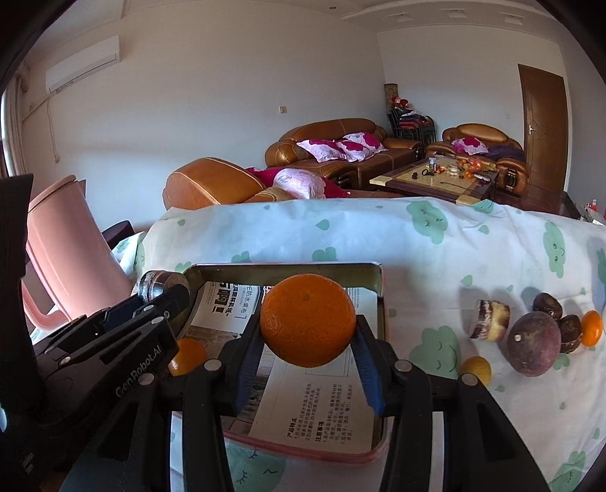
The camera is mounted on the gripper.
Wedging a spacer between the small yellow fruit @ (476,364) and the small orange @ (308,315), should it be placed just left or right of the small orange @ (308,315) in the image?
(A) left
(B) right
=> (B) right
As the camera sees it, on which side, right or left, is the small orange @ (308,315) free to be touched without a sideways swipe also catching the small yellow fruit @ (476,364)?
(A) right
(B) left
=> (B) left
